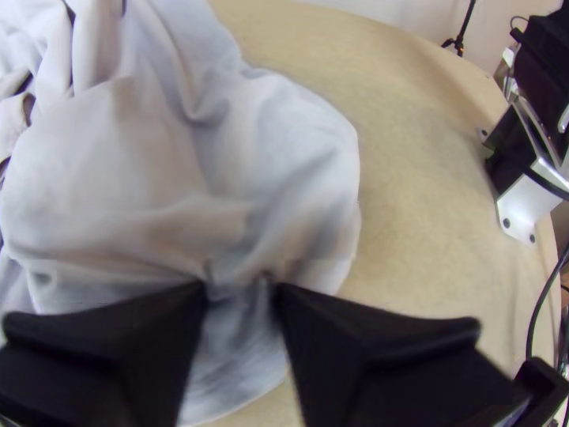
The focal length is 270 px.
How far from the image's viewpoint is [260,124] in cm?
12.8

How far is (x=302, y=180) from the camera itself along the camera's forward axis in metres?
0.119

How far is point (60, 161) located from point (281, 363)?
0.125 meters

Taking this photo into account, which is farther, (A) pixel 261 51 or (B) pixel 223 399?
(A) pixel 261 51

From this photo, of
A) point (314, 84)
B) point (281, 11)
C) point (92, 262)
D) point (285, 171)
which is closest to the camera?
point (92, 262)

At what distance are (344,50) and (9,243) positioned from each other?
11.89 inches

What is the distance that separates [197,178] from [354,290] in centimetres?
8.9

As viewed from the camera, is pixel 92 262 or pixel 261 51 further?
pixel 261 51

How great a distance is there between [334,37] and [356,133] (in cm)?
15.7

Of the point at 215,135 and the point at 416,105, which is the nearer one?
the point at 215,135

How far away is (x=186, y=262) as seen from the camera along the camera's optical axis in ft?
0.330

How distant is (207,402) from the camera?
85 mm

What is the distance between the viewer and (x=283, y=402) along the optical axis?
3.72 inches

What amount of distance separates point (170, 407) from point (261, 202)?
8.7cm

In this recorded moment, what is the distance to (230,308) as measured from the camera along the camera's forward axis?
0.329 ft

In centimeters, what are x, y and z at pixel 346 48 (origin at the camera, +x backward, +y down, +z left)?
(-23.7, -16.6, -6.9)

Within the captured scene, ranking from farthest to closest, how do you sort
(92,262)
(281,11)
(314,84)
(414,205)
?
(281,11) > (314,84) > (414,205) > (92,262)

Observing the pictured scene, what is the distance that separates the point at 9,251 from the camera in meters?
0.071

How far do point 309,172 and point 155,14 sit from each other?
14.2cm

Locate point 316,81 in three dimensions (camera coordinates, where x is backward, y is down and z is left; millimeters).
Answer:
(-198, -104, -28)

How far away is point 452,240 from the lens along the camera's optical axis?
0.466ft

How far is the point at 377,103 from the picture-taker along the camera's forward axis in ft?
0.634

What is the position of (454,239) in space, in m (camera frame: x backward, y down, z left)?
(-0.143, 0.015, -0.105)
